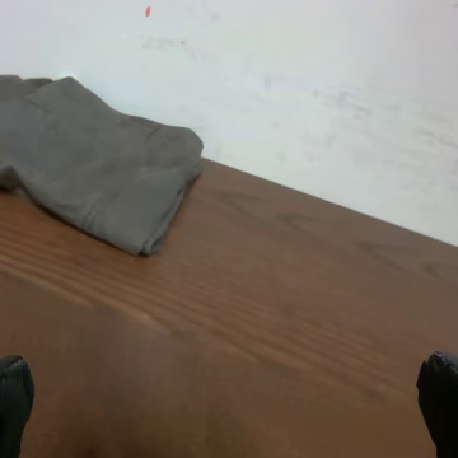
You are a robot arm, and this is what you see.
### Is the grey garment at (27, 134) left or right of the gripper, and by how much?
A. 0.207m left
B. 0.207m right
A

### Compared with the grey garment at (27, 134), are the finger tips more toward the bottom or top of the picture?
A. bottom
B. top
A

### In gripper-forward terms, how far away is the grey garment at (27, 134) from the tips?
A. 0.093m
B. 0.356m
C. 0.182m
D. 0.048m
B

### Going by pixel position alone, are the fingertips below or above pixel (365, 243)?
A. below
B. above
A

